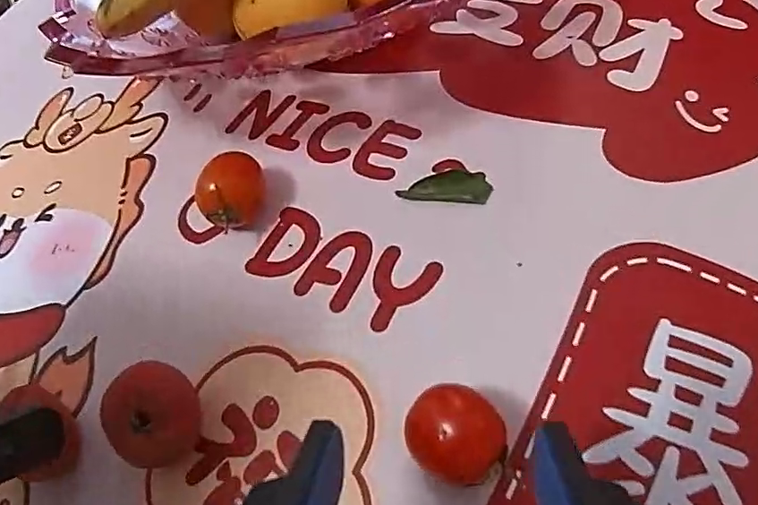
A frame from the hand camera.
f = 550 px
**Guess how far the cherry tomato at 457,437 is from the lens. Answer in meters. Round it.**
0.14

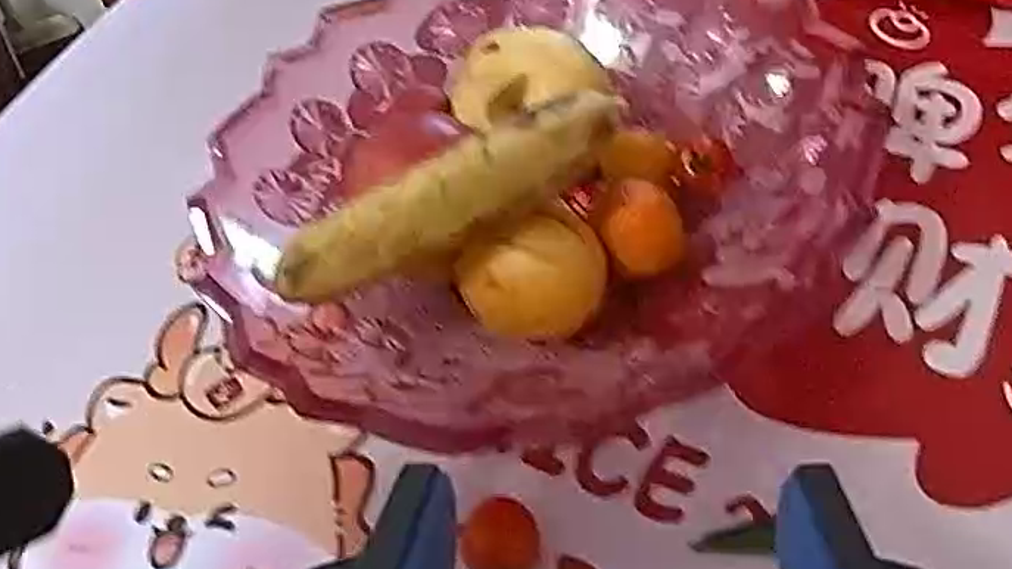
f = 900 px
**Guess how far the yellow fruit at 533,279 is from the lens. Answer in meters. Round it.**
0.32

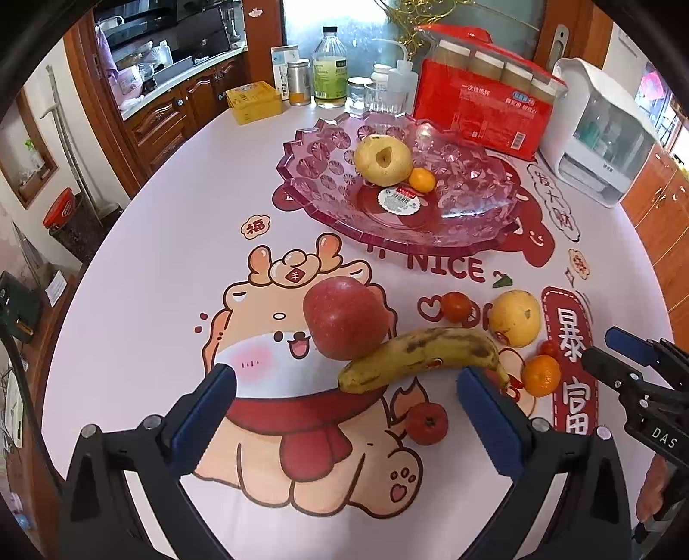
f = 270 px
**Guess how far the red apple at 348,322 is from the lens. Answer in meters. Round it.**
0.18

